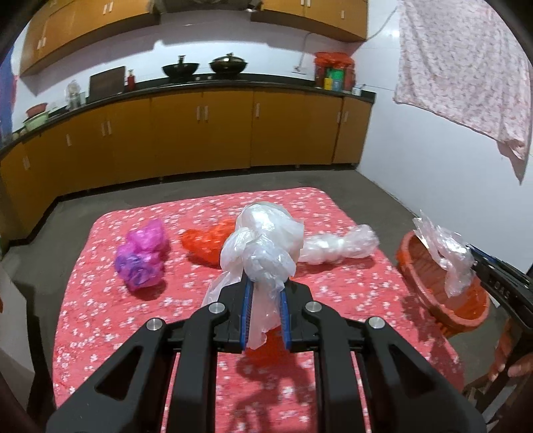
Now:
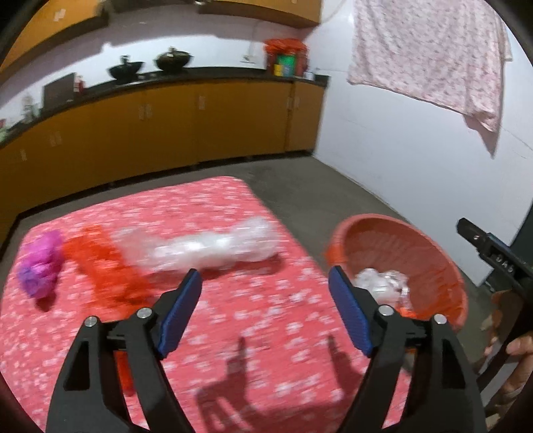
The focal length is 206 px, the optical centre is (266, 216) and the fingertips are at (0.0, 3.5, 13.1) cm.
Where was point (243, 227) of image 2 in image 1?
[353, 232]
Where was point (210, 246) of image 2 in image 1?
[332, 245]
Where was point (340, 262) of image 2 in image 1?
[409, 264]
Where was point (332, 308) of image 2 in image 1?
[407, 294]
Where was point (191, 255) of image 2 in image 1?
[320, 250]
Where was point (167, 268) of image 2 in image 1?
[302, 259]
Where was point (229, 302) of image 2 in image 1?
[342, 287]
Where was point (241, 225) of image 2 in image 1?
[351, 231]
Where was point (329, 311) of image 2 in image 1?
[405, 295]
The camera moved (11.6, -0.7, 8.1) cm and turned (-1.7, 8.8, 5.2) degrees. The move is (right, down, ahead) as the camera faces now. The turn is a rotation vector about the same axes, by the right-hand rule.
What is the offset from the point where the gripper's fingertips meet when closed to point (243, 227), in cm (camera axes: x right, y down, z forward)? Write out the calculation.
In image 1: (353, 232)
Lens distortion: too large to triangulate
Estimated depth ≈ 22.4 cm
Right of the camera = (x − centre x) × depth ÷ focal length = (243 − 266) × 22.4 ÷ 206 = -2.5 cm
Down from the camera = (y − centre y) × depth ÷ focal length = (227 − 216) × 22.4 ÷ 206 = 1.2 cm
Offset = (right, down, depth) − fingertips = (-2.5, 1.2, 22.4) − (0.0, 3.5, 13.1) = (-2.5, -2.3, 9.3) cm
Between the fingers? no
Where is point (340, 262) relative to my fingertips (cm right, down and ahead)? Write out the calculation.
In image 1: (409, 264)
Lens distortion: too large to triangulate
Estimated depth ≈ 25.0 cm
Right of the camera ≈ 9.7 cm
Down from the camera ≈ 6.0 cm
Offset = (right, down, depth) − fingertips = (9.7, 6.0, 25.0) − (0.0, 3.5, 13.1) = (9.7, 2.5, 11.9) cm
Between the fingers? no
